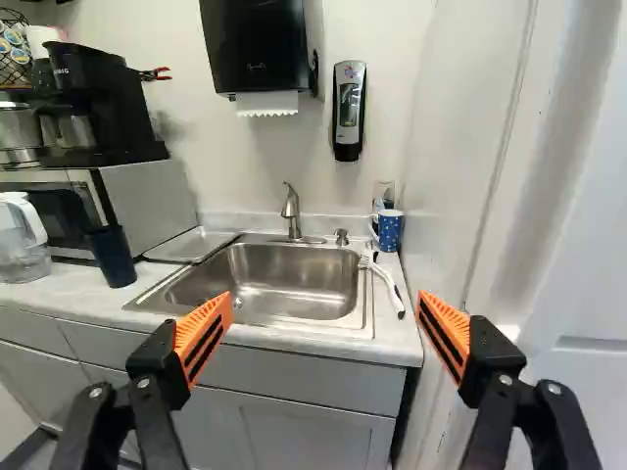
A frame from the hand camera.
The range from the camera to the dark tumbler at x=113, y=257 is 618 mm.
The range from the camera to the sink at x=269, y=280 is 961 mm.
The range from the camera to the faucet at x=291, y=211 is 923 mm.
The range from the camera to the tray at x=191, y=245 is 921 mm.
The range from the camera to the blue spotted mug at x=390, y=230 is 801 mm.
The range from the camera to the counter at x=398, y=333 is 487 mm.
